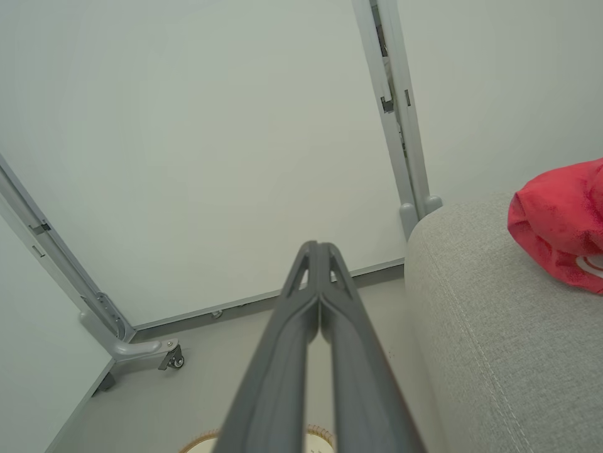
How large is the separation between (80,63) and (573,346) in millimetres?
959

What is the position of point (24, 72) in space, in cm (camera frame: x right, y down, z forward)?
(-64.6, -35.9, 69.6)

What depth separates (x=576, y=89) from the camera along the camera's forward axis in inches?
24.59

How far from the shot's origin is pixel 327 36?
631 mm

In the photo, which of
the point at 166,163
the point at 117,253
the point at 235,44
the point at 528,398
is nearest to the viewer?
the point at 528,398

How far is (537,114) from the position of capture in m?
0.66

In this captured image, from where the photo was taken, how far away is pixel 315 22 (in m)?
0.62

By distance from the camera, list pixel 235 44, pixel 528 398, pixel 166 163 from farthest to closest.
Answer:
pixel 166 163 → pixel 235 44 → pixel 528 398

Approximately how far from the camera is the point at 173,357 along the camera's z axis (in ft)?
2.87

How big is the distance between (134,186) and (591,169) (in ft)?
2.90

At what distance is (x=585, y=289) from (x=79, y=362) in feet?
3.44

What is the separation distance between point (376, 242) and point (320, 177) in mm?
237

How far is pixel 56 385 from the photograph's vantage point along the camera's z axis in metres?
0.73

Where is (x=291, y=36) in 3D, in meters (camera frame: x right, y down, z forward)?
(-0.020, -0.395, 0.636)

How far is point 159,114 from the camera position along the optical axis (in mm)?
722

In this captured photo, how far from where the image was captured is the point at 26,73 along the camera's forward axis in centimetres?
69.7

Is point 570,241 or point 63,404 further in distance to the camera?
point 63,404

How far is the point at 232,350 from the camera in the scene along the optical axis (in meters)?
0.88

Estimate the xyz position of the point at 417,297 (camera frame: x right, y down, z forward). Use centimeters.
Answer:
(16.1, 9.9, 42.5)

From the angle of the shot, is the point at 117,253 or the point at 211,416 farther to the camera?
the point at 117,253

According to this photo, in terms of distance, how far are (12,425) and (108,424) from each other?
228mm

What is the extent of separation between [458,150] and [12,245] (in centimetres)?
108.6

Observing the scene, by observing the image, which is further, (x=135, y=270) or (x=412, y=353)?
(x=135, y=270)
